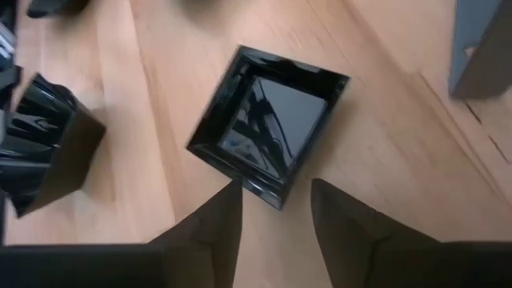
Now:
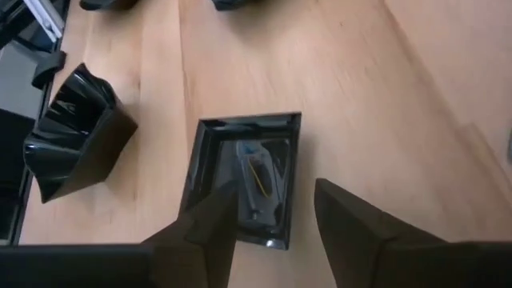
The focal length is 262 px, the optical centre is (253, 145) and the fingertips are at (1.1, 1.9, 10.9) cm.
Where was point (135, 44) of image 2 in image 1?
[91, 47]
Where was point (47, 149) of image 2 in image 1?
[17, 166]
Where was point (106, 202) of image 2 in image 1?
[85, 209]
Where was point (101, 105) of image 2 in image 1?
[65, 112]
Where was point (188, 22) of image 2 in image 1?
[141, 16]
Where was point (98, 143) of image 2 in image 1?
[66, 150]
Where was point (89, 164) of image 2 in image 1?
[60, 173]
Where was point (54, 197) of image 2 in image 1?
[28, 211]
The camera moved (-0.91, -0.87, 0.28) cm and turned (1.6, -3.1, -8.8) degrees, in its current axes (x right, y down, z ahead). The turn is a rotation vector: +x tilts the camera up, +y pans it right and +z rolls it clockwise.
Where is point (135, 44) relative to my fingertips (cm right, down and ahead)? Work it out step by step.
In image 1: (91, 47)
Lens distortion: small
Corrected for the turn = (91, 47) rotated by (-1.6, 3.1, 8.8) degrees = (127, 36)
Disparity in x = 127 - 135 = -8 px, too small to triangulate
Depth ≈ 24.6 cm
Right of the camera ≈ -11.2 cm
Down from the camera ≈ -9.6 cm
Offset = (right, down, depth) - fingertips = (-11.2, -9.6, 24.6) - (1.1, 1.9, 10.9) = (-12.3, -11.5, 13.7) cm
Between the fingers? no
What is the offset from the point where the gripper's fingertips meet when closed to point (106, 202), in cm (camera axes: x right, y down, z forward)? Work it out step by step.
In image 1: (85, 209)
Lens distortion: small
Corrected for the turn = (85, 209) rotated by (-1.6, 3.1, 8.8) degrees = (95, 190)
Disparity in y = 190 - 202 = -12 px
Pixels from centre = 190 - 145 = 45 px
Depth = (focal length · move down - pixels from centre · move ahead) / disparity = (262 · (-0.87) - 45 · 0.28) / (-12) = (-227.94 - 12.6) / (-12) = -240.54 / (-12) = 20.0 cm
Right of the camera ≈ -11.4 cm
Down from the camera ≈ 4.4 cm
Offset = (right, down, depth) - fingertips = (-11.4, 4.4, 20.0) - (1.1, 1.9, 10.9) = (-12.5, 2.5, 9.1) cm
Between the fingers? no
